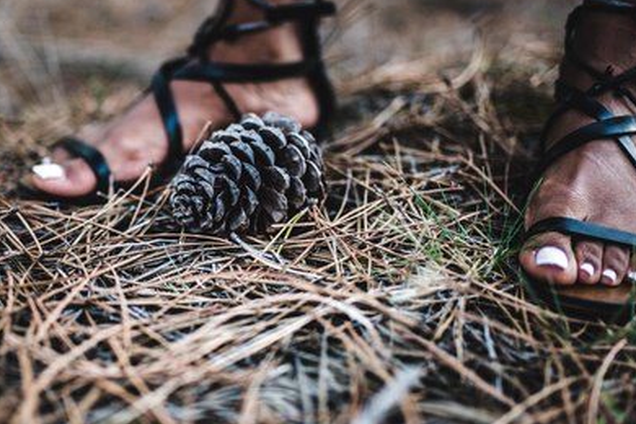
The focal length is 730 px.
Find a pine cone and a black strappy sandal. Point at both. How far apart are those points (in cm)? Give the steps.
Pine cone: at (248, 176), depth ≈ 41.6 cm
Black strappy sandal: at (617, 85), depth ≈ 43.2 cm
Offset in the image plane ≈ 22.7 cm
Depth offset = 43.2 - 41.6 = 1.6 cm
Distance = sqrt(offset in the image plane^2 + depth offset^2) = sqrt(22.7^2 + 1.6^2) = 22.8 cm
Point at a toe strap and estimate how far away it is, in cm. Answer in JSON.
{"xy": [609, 237], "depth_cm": 38.9}
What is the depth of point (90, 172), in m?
0.473
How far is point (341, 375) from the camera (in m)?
0.327
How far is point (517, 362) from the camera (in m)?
0.340
